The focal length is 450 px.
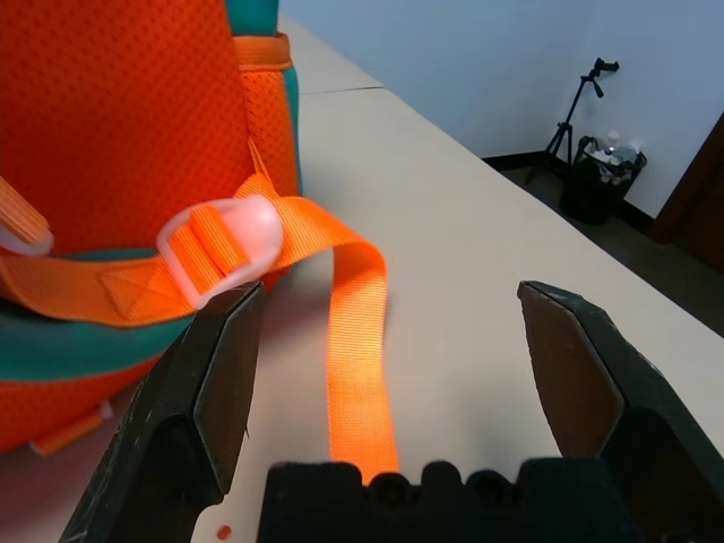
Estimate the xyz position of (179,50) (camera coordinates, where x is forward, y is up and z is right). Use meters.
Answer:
(0.152, 0.075, -0.060)

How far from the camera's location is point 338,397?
0.638 feet

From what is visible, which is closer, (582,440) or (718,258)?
(582,440)

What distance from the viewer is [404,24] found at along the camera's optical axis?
161.6 cm

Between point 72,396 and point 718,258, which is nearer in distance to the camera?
point 72,396

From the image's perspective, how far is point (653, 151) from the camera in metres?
2.080

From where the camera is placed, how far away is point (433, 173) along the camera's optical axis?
38.0 cm

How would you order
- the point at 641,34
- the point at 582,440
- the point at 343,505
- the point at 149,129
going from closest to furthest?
1. the point at 343,505
2. the point at 582,440
3. the point at 149,129
4. the point at 641,34

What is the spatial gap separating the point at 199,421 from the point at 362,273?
0.536 ft

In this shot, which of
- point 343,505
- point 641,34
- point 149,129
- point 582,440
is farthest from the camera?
point 641,34

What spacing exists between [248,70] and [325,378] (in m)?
0.135

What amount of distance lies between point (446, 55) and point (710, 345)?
70.39 inches

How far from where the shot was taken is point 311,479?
0.211 ft

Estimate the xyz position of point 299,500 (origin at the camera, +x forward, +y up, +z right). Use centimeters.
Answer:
(6.1, -3.2, -0.7)

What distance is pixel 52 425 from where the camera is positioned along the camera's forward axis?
0.524 feet

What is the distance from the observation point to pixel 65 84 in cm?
13.4

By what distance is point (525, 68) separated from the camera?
2.029 meters

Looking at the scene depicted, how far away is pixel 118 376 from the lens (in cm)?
16.6

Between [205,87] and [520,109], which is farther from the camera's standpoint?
[520,109]

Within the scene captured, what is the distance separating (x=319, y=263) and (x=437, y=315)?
2.92 inches

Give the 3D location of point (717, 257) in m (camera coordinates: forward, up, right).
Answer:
(2.013, 0.062, 1.664)

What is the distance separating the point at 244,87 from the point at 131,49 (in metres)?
0.047

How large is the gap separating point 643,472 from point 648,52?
2.485 m
